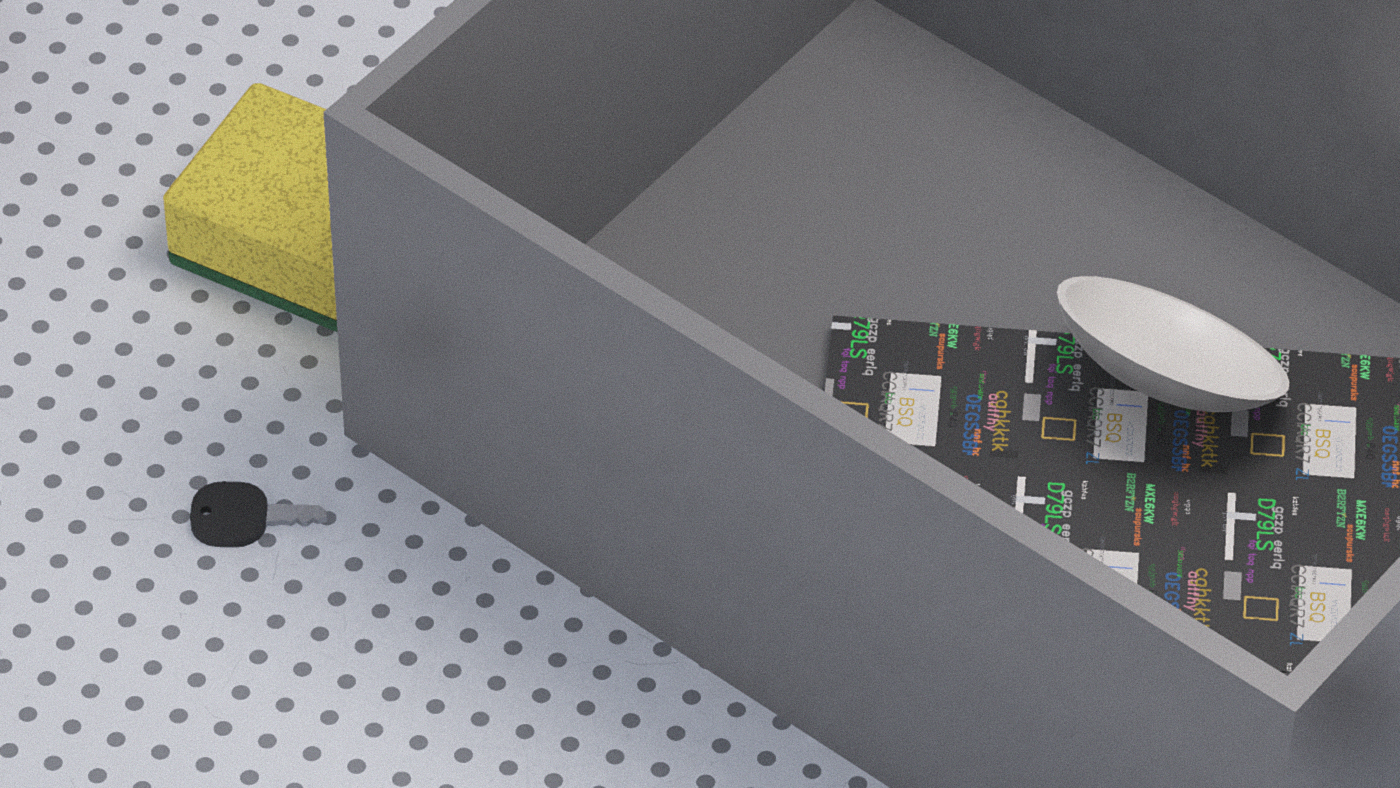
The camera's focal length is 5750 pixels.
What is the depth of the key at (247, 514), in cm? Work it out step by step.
Physical size ≈ 4.8 cm
Edge pixels: (190, 514), (326, 514)
Apparent size = 326 − 190 = 136 px
Depth = focal length × physical size / apparent size = 5750 × 4.8 / 136 = 202.9 cm
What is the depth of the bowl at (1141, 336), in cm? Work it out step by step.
Physical size ≈ 8.5 cm
Edge pixels: (1058, 299), (1276, 398)
Apparent size = √((1276 − 1058)² + (398 − 299)²) = 239 px
Depth = focal length × physical size / apparent size = 5750 × 8.5 / 239 = 204.5 cm
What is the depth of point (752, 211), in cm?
213.4
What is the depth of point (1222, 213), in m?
2.135
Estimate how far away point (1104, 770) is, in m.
1.869
